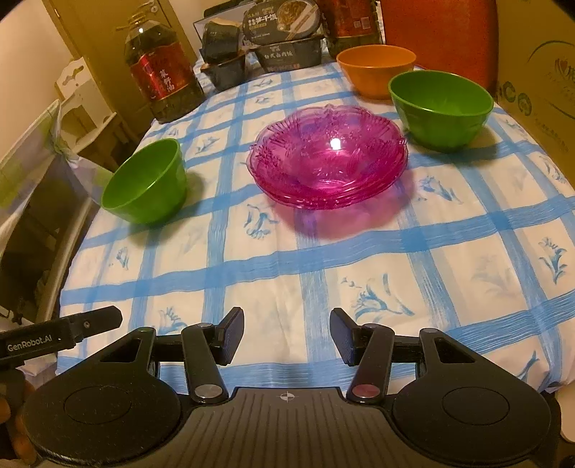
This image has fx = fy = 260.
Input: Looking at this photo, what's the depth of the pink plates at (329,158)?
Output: 0.340 m
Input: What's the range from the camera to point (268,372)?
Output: 0.215 m
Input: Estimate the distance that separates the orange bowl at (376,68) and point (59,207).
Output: 1.400 m
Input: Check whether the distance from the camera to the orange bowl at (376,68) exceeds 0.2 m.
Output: yep
